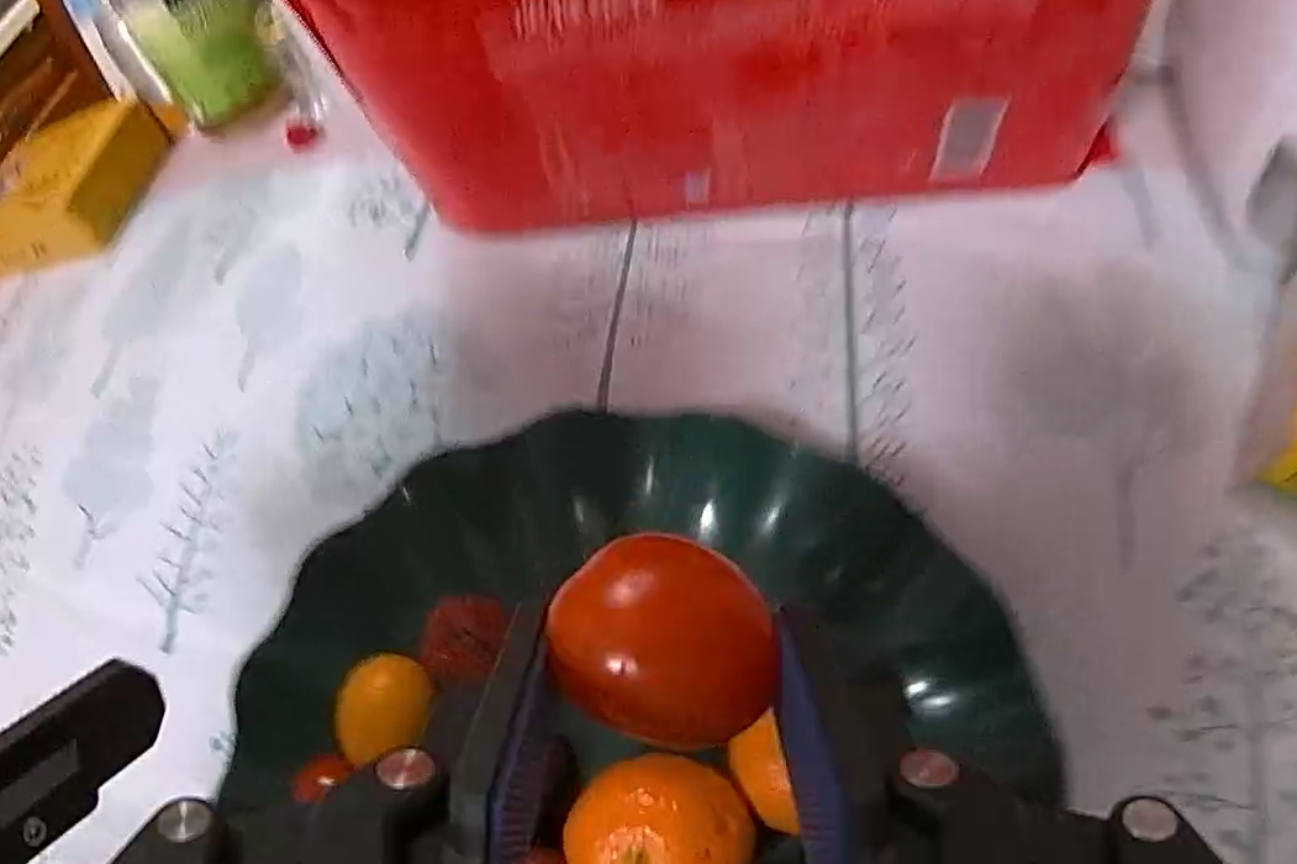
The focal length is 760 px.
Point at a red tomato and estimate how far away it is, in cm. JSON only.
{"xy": [663, 639], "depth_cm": 10.5}
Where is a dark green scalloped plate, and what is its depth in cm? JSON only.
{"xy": [506, 517], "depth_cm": 22.7}
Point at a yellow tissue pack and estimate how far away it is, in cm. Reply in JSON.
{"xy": [74, 178], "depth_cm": 33.9}
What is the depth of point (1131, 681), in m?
0.186
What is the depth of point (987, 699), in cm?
17.5
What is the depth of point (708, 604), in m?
0.109
